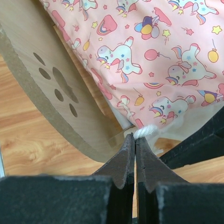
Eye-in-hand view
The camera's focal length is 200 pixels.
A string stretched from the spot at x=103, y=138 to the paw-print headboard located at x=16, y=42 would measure 5.7 inches.
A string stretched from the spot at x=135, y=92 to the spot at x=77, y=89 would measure 3.4 inches.
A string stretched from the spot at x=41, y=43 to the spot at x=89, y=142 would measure 5.4 inches.
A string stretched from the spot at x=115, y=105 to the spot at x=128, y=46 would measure 3.2 inches.
